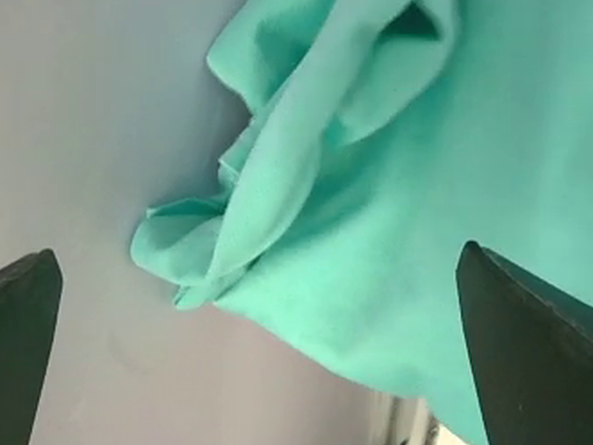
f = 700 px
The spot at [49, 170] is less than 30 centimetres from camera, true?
Yes.
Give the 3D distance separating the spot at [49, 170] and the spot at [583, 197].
15.6 centimetres.
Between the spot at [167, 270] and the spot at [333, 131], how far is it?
7.9 centimetres.
